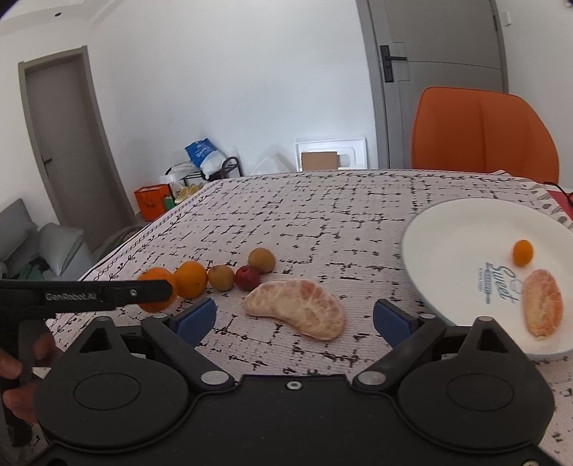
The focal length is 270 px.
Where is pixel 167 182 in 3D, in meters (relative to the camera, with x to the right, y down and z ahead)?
(-1.037, -0.445, 1.982)

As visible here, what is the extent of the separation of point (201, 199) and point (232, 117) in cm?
152.8

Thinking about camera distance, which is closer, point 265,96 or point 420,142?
point 420,142

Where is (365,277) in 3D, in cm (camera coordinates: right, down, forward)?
(6.5, 3.7, 23.9)

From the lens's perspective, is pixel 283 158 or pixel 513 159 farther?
pixel 283 158

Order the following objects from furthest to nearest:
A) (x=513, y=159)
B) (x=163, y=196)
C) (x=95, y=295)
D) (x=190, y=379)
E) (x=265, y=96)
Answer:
(x=163, y=196)
(x=265, y=96)
(x=513, y=159)
(x=95, y=295)
(x=190, y=379)

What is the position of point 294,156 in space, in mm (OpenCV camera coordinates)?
(3, -556, 1789)

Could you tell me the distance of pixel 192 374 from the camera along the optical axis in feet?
0.184

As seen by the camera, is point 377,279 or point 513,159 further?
point 513,159

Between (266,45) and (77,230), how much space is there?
65.64 inches

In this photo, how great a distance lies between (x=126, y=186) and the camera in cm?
234.5

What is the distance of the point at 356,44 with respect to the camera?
125.5cm

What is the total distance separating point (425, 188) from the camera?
367 millimetres

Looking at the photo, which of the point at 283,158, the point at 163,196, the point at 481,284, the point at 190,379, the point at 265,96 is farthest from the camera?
the point at 163,196

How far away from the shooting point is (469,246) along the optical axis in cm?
22.8

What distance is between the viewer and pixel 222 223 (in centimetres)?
38.7

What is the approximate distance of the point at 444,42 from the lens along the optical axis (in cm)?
104.9

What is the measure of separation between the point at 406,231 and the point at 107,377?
0.763 feet

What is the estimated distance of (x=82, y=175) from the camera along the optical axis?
75.81 inches

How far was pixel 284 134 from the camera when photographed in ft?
5.692

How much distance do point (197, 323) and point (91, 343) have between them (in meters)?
0.050

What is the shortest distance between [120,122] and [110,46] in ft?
2.807

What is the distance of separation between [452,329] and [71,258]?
170.5 cm
